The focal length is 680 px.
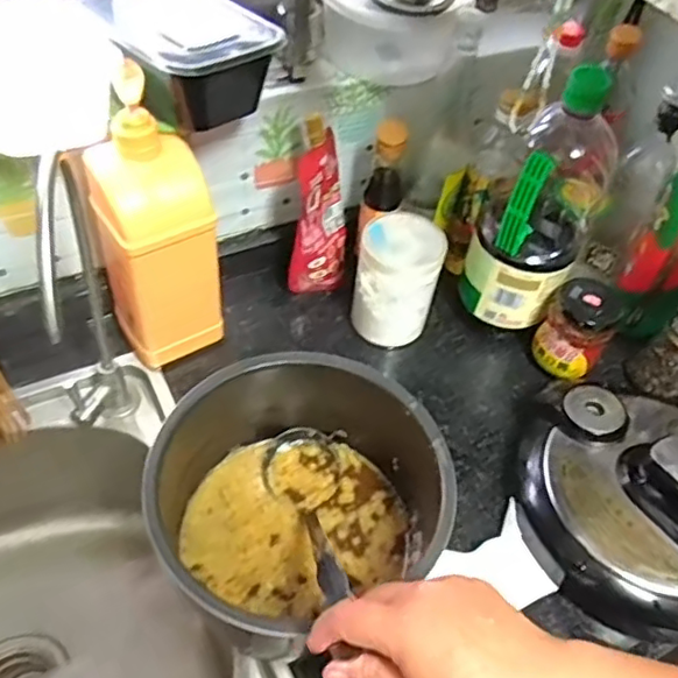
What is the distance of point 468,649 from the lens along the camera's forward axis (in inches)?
13.17

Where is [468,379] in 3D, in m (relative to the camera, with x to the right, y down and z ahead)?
(0.139, 0.043, 0.725)

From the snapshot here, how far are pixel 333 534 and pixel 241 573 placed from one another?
0.270 ft

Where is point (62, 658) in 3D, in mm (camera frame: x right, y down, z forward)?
(-287, 331, 702)

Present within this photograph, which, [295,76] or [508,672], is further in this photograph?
[295,76]

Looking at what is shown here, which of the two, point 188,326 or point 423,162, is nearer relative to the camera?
point 188,326

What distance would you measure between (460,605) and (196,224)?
0.383 metres

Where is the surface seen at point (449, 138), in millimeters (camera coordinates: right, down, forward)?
(120, -220, 741)

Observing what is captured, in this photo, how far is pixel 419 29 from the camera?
640 millimetres

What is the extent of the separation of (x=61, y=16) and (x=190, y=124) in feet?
0.470

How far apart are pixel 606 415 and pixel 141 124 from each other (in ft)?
1.588

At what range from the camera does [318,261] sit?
74.4 cm

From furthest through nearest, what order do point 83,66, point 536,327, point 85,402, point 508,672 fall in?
point 536,327, point 85,402, point 83,66, point 508,672

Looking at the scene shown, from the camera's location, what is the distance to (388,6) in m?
0.631

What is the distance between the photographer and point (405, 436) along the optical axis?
0.543 meters

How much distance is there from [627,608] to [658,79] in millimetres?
536

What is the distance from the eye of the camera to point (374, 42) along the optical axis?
0.722 m

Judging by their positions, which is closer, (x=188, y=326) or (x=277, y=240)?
(x=188, y=326)

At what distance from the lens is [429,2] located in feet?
2.103

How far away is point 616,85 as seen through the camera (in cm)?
76.7

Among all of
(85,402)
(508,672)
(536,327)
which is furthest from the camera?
(536,327)

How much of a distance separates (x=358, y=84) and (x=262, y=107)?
104mm

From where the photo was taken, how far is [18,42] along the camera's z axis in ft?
1.841
